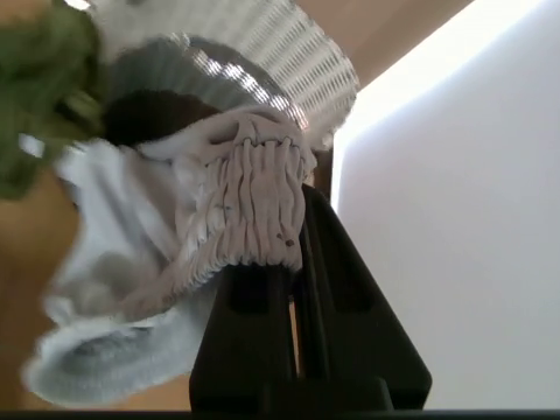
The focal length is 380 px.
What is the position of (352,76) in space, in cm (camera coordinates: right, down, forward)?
(12.1, -22.4, 64.2)

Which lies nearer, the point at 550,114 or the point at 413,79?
the point at 550,114

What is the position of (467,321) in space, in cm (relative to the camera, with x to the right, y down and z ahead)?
(30.9, 18.5, 64.4)

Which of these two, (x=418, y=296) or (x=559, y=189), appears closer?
(x=559, y=189)

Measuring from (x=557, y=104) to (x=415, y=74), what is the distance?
30.8 cm

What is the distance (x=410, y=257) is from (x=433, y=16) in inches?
19.52

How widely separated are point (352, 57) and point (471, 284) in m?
0.600

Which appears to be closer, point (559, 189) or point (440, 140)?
point (559, 189)

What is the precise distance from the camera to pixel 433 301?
27.56 inches

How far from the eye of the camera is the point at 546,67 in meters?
0.627

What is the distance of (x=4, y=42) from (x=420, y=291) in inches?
28.27

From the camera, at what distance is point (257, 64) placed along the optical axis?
68.4 cm

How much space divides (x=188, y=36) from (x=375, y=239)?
55.0 cm

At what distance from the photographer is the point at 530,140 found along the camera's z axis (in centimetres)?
62.0

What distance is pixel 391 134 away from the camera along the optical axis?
871 millimetres

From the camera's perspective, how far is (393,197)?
0.822 meters

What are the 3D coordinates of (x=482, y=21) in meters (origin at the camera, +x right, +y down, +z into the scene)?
(0.382, -0.357, 0.734)

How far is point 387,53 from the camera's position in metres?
0.889

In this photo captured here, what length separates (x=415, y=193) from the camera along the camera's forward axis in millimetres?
780

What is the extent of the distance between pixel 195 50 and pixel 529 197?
1.928 feet

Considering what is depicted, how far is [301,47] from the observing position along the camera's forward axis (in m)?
0.641
